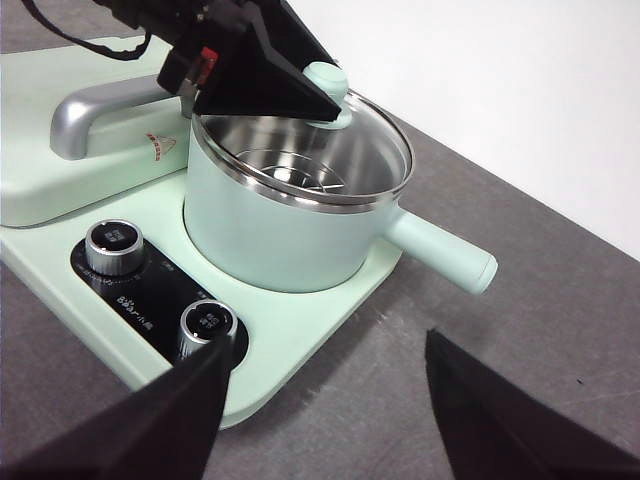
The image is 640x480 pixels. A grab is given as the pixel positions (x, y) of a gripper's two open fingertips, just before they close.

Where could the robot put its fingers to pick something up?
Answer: [[71, 269], [154, 243]]

